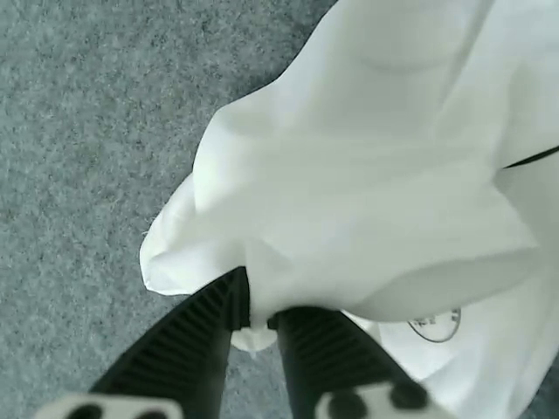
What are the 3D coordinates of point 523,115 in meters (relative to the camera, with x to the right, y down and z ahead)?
(0.088, -0.032, 0.140)

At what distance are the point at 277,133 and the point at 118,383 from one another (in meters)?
0.105

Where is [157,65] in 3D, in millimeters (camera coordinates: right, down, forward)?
(-54, -66, 186)

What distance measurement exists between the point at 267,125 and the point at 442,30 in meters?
0.071

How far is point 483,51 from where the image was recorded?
0.140 metres

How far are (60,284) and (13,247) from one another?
0.035m

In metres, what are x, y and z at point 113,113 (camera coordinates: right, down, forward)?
(-0.079, -0.046, 0.198)

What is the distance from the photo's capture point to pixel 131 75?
18.9 centimetres

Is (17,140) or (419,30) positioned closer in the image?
(419,30)

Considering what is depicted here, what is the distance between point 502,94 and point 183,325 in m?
0.130

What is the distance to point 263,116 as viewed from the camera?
6.30 inches

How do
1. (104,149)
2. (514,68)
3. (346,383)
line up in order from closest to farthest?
(346,383)
(514,68)
(104,149)

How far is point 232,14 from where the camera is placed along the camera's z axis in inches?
6.91

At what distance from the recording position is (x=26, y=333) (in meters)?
0.233

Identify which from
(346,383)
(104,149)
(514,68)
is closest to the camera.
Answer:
(346,383)

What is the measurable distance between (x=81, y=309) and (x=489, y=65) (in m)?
0.227

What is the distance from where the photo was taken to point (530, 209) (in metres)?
0.142

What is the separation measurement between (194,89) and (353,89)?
0.253ft

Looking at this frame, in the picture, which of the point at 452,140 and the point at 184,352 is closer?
the point at 184,352

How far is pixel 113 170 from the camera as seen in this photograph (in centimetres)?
20.4

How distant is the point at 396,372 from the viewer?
86 millimetres

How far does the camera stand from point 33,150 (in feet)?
0.696
